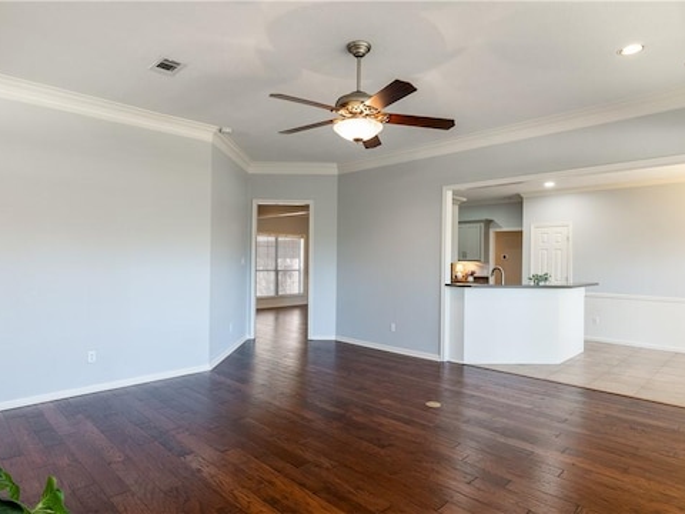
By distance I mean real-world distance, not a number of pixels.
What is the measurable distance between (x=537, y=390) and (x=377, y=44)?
352cm

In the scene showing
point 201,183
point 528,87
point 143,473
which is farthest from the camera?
point 201,183

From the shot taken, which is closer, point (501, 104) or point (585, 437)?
point (585, 437)

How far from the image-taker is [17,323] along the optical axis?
380cm

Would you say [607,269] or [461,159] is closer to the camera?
[461,159]

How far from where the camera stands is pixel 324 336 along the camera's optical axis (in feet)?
22.4

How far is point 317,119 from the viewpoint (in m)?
4.60

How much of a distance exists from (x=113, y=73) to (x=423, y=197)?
371cm

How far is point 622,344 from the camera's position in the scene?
666 cm

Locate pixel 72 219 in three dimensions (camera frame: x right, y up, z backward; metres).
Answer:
(-2.50, 0.35, -4.08)

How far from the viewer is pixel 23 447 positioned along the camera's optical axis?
3.05 meters

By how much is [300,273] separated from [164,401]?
8008 mm

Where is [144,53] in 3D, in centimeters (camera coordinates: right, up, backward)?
(-145, 150, -324)

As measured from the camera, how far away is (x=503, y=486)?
97.9 inches

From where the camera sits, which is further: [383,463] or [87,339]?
[87,339]

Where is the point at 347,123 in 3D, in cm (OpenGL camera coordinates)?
(4, 90, -292)

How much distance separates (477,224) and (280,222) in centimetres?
499

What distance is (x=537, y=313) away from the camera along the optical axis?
534 centimetres

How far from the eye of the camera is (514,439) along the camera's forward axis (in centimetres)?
312

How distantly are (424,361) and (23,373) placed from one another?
164 inches

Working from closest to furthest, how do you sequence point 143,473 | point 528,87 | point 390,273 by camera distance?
point 143,473, point 528,87, point 390,273

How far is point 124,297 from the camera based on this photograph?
4.41 meters

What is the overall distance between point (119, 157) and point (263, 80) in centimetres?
180
